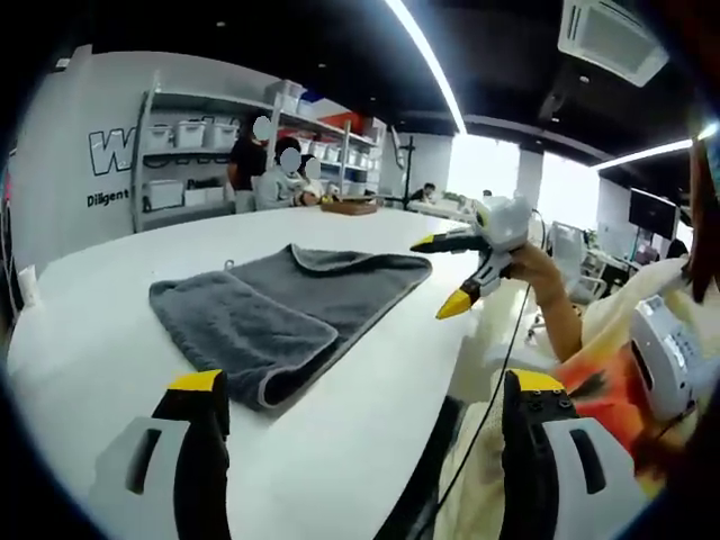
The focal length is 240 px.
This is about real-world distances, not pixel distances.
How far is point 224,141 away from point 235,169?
423mm

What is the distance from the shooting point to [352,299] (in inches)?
15.49

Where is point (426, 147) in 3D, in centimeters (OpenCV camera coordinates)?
(157.4, -308.6, 535.1)

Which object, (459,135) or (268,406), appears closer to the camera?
(268,406)

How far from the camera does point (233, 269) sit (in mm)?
450

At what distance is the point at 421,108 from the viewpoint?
4173 mm

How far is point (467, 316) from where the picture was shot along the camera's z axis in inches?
15.08

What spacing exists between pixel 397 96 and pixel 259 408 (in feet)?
16.415

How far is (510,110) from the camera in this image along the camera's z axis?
3.185 metres

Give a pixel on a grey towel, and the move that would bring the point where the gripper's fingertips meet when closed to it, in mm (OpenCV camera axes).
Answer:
(287, 304), offset (-116, 3, 226)

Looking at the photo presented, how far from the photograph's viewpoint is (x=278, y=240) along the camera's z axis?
712 millimetres

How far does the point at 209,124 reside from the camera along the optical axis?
1618mm

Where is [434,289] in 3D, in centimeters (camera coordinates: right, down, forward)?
(14.6, 4.1, 48.2)

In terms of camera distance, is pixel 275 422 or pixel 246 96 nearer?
pixel 275 422

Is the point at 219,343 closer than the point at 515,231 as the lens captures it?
Yes

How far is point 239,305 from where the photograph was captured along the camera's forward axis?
31.6 centimetres

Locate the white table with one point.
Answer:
(101,338)

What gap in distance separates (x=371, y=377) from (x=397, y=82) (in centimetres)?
445.9

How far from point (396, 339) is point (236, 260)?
42.0cm
